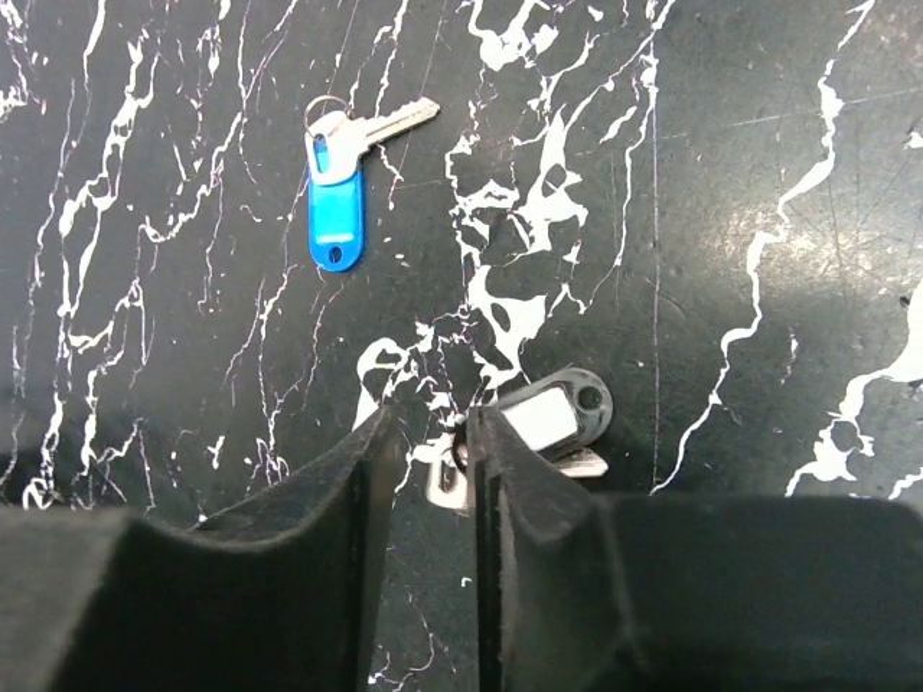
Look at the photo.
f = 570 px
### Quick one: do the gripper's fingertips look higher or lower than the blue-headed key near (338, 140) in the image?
In the image, the gripper's fingertips appear lower than the blue-headed key near (338, 140).

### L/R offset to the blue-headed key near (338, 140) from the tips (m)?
Should be 0.034 m to the left.

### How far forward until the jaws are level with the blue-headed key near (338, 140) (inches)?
Around 4.0 in to go.

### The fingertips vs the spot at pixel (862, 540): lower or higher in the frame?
The fingertips are higher in the frame.

